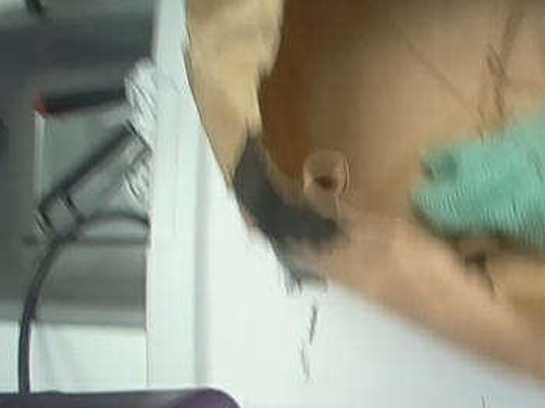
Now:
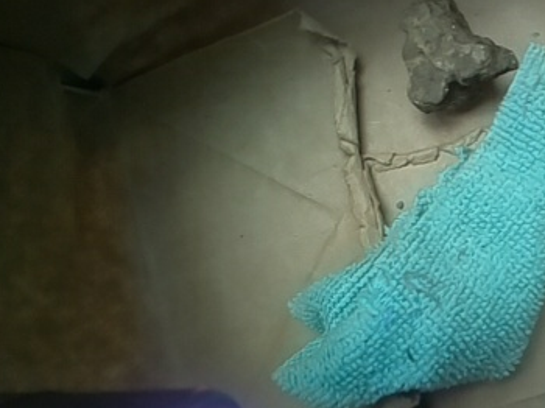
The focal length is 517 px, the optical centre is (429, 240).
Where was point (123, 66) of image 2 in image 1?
out of view
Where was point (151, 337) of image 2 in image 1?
[300, 146]
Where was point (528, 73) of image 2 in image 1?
out of view
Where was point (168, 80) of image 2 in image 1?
out of view
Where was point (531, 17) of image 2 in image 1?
out of view
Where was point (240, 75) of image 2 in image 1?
out of view
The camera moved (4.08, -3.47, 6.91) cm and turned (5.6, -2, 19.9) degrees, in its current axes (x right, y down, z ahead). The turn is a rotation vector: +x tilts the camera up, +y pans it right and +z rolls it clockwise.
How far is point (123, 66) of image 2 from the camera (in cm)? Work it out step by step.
Same point in image 1: out of view, so can't triangulate
Estimated depth: about 18.7 cm
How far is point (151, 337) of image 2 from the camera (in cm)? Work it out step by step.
Same point in image 1: (300, 146)
Lens distortion: too large to triangulate
Estimated depth: about 18.8 cm
